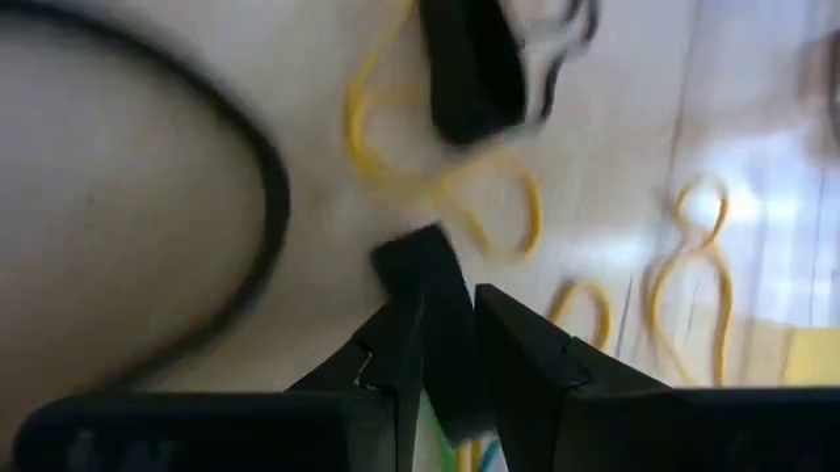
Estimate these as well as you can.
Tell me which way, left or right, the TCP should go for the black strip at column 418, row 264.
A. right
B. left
B.
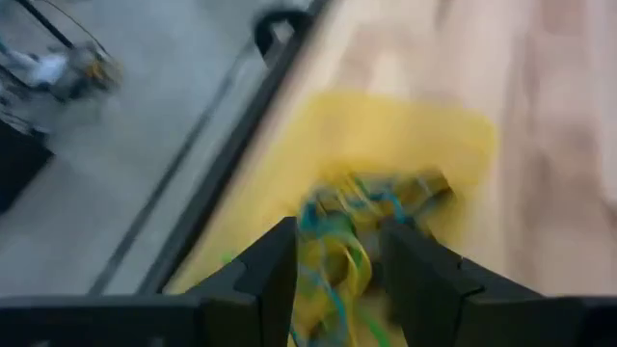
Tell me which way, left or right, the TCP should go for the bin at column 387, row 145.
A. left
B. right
B.
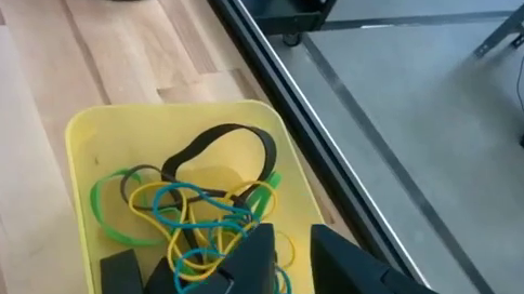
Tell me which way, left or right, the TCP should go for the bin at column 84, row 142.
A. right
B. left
B.
